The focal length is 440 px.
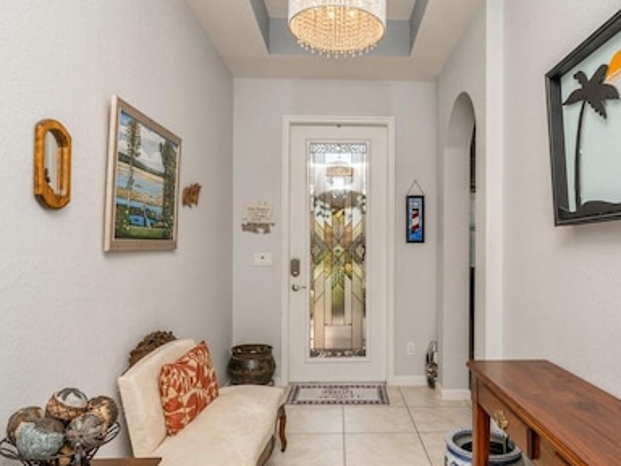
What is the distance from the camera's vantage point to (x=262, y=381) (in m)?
3.46

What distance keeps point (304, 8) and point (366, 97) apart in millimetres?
2167

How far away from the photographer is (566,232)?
5.84ft

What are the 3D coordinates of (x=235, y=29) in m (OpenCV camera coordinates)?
(-0.50, -1.39, 3.20)

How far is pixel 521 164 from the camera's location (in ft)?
7.27

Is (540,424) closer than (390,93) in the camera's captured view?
Yes

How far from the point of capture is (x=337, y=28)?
2104 millimetres

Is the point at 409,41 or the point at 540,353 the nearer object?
the point at 540,353

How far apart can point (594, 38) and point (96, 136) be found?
6.18 ft

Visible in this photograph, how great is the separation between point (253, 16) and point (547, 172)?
83.7 inches

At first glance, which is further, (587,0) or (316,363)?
(316,363)

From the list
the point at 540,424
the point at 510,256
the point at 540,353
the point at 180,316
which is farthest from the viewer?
the point at 180,316

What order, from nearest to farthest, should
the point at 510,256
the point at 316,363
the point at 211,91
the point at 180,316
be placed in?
the point at 510,256 < the point at 180,316 < the point at 211,91 < the point at 316,363

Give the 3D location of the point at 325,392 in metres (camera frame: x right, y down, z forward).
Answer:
(0.15, 1.37, 3.76)

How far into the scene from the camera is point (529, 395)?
144 cm

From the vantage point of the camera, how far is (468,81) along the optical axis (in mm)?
2918

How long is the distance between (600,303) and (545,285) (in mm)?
436

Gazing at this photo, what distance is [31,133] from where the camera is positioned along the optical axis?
4.97 feet

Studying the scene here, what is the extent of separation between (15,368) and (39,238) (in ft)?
1.33

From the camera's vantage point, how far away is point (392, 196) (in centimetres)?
395

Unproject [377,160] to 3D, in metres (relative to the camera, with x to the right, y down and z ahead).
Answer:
(0.63, -0.65, 4.01)

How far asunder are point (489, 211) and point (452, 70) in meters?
1.43

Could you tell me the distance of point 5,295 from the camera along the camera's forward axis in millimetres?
1380
